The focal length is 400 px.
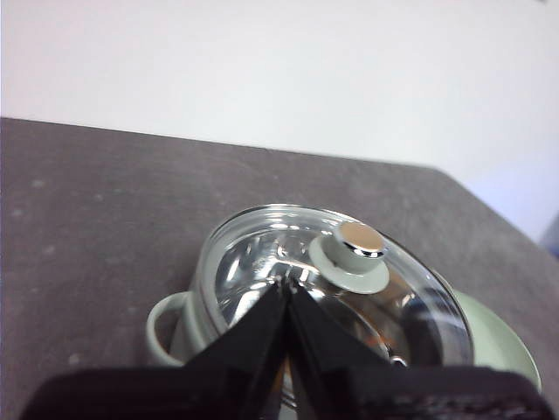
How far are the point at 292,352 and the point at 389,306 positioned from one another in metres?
0.296

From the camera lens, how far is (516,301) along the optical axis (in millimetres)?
671

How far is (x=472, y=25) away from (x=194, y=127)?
2.098 ft

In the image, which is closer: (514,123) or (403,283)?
(403,283)

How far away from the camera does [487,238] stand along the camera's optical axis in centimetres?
83.2

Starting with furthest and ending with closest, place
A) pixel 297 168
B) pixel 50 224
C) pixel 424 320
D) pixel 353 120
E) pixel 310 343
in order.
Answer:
1. pixel 353 120
2. pixel 297 168
3. pixel 50 224
4. pixel 424 320
5. pixel 310 343

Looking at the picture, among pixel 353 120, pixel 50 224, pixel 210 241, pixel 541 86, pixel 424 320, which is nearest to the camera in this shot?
pixel 210 241

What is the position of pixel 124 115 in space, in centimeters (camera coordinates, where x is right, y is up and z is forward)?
(-29.4, 17.4, 72.6)

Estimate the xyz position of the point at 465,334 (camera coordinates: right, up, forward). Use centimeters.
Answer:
(15.5, -10.7, 34.5)

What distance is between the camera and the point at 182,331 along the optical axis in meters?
0.300

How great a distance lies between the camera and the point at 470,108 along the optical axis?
3.292ft

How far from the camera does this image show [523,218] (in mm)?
1363

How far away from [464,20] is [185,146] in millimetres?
649

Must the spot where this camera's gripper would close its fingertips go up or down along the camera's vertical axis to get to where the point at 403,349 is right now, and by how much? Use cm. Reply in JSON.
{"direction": "down", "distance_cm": 10.0}

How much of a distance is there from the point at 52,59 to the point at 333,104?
0.528m

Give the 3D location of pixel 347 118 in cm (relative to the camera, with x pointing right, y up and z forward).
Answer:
(13.9, 20.9, 90.0)

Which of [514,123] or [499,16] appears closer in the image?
[499,16]

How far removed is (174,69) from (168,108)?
0.246ft

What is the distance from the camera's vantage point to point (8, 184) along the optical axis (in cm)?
53.0

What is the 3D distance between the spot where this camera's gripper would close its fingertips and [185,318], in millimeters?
187

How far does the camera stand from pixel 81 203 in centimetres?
54.5

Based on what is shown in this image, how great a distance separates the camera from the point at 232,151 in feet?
2.656

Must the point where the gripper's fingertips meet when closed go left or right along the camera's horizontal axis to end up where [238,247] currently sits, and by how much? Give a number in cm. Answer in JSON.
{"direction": "left", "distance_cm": 4.5}

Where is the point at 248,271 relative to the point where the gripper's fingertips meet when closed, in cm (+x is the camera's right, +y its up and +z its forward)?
(-3.6, -3.2, 24.8)

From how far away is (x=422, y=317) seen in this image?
0.372 metres

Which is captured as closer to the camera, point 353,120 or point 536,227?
point 353,120

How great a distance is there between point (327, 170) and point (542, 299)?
0.470 m
